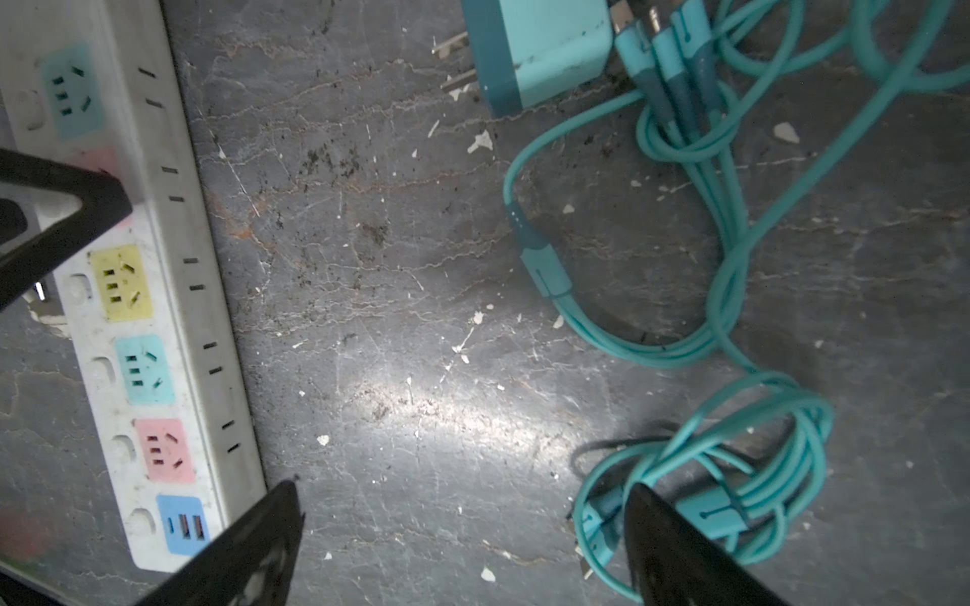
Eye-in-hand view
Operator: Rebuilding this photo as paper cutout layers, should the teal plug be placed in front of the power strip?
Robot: yes
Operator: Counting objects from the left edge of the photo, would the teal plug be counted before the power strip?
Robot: no
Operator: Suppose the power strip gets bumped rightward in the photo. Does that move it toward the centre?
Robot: yes
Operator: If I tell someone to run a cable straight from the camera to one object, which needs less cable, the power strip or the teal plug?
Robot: the teal plug
